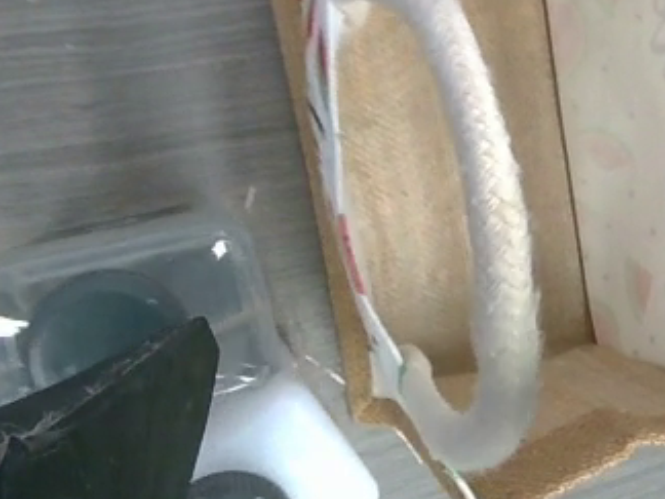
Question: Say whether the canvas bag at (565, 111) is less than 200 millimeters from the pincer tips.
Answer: no

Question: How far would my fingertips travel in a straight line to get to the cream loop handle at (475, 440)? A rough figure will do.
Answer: 2 centimeters

